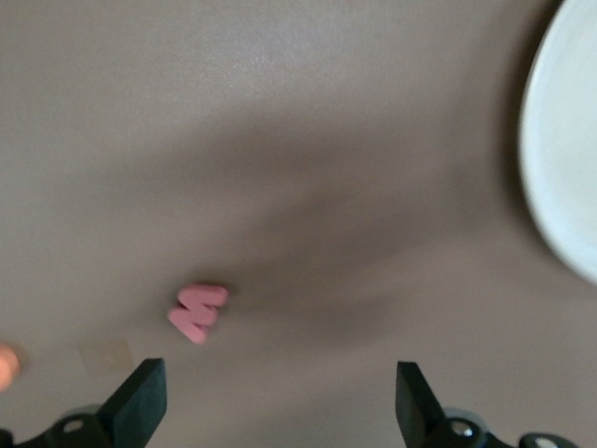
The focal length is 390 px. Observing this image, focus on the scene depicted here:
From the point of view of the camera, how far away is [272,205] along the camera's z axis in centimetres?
21.5

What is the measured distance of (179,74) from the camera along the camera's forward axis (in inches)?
7.67

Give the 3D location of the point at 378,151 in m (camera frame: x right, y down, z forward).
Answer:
(0.042, -0.038, 0.208)

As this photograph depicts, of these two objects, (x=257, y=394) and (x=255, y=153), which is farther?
(x=257, y=394)

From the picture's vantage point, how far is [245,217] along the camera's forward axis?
217 millimetres

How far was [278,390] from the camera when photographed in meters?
0.25

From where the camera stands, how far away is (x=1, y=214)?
8.35 inches

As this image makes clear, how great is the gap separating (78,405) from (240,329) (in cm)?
11.6

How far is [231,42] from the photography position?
0.627 ft

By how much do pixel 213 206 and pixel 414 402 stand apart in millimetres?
141

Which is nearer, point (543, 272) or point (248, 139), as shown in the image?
point (248, 139)

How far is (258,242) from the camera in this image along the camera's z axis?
22.1 centimetres

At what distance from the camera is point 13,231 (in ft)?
0.70

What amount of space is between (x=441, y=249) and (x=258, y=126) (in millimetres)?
124

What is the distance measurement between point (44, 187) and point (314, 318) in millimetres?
164

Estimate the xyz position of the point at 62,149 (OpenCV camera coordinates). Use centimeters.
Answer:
(-12.1, -3.8, 20.3)

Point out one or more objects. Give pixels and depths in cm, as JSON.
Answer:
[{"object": "beige plate", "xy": [592, 163], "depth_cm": 20.7}]
